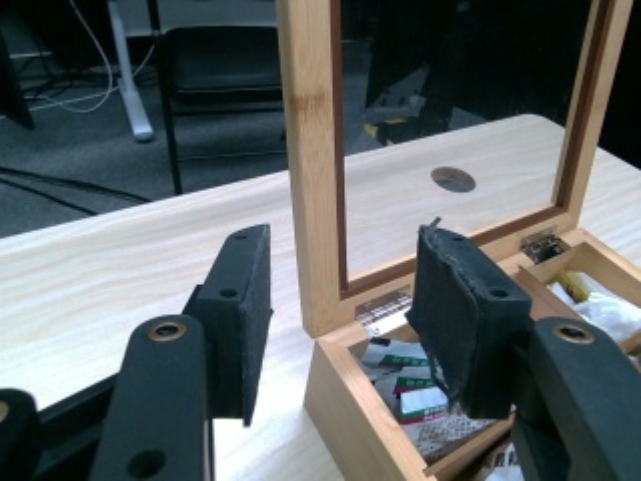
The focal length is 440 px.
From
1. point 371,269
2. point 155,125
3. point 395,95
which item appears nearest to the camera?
point 395,95

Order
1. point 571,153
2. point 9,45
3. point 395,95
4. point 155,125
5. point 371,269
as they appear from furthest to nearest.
point 9,45 > point 155,125 > point 571,153 > point 371,269 > point 395,95

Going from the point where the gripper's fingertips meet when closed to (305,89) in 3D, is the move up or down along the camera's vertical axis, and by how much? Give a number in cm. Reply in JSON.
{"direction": "up", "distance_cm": 6.7}

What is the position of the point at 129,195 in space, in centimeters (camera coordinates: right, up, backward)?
(-61.3, 14.4, -136.7)

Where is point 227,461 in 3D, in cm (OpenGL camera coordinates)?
(-5.4, -12.8, -24.8)

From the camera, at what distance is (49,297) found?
0.314m

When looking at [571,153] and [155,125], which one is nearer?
[571,153]

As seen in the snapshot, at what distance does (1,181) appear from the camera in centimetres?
135.2

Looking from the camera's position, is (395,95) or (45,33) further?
(45,33)

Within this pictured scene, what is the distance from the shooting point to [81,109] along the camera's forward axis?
1.725 meters

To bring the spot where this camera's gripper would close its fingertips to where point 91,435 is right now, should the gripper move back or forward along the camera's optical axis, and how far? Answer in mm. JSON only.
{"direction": "back", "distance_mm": 49}

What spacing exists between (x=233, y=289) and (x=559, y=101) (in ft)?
0.899

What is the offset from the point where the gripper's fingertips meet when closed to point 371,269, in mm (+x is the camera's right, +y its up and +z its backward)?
(21, -10, -129)

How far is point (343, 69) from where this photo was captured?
0.181 meters

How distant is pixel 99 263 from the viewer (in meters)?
0.345

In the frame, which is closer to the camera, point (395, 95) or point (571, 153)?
point (395, 95)

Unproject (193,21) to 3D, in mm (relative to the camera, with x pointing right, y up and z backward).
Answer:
(-407, 701, -1364)

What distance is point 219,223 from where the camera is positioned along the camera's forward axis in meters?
0.397

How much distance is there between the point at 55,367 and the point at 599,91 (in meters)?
0.392

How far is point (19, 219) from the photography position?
1.241 meters

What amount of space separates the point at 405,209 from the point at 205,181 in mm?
1318

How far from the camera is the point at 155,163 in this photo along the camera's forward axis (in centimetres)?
150.8

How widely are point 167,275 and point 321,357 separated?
172mm

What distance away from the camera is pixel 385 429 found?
19.6 centimetres

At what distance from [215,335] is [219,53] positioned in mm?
1285

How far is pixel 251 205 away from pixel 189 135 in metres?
1.362

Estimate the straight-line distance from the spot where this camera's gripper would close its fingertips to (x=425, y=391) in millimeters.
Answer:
114
